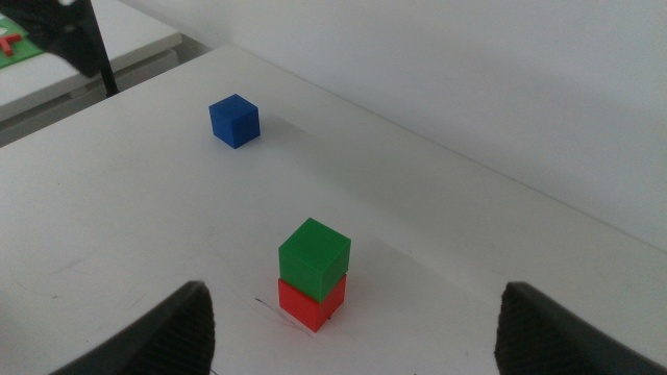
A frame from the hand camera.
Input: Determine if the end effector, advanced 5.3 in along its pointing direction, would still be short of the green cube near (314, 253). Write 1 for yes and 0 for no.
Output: 1
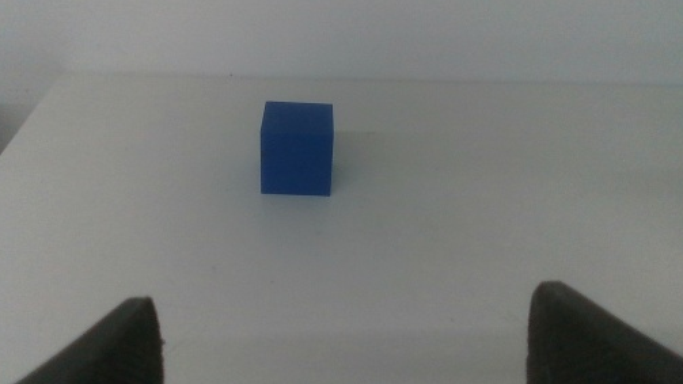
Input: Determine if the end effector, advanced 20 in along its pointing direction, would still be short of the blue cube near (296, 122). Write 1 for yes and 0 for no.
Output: 0
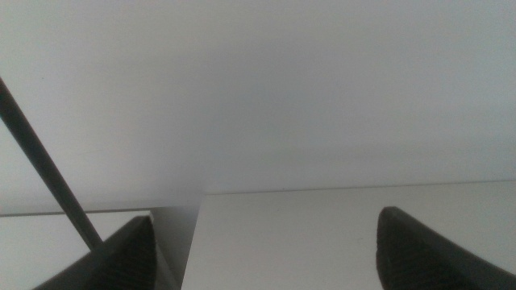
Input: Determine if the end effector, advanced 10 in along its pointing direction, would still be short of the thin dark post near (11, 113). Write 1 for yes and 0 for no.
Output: 0
